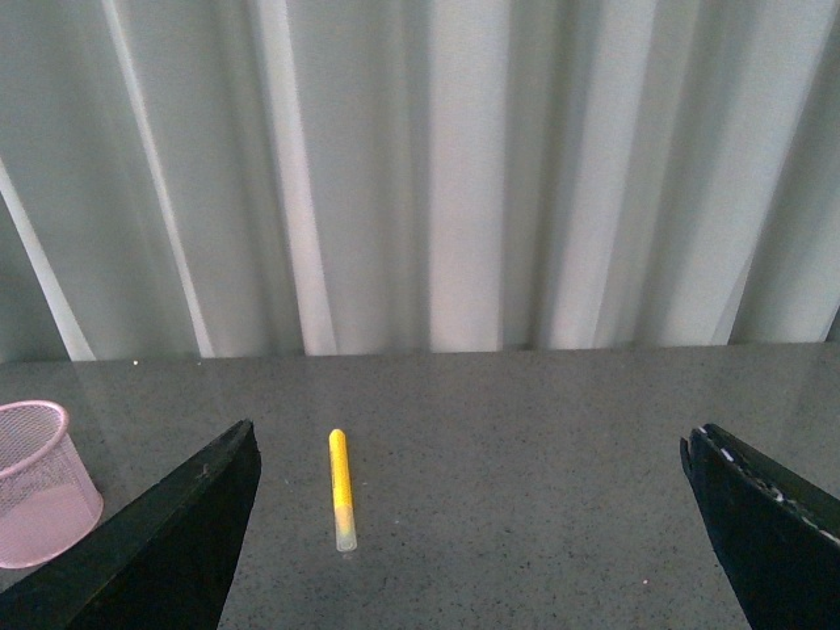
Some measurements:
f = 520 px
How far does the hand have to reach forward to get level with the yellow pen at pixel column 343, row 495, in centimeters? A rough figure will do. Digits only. 24
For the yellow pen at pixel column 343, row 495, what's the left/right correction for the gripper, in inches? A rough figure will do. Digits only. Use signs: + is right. -3
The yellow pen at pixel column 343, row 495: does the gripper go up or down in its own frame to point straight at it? down
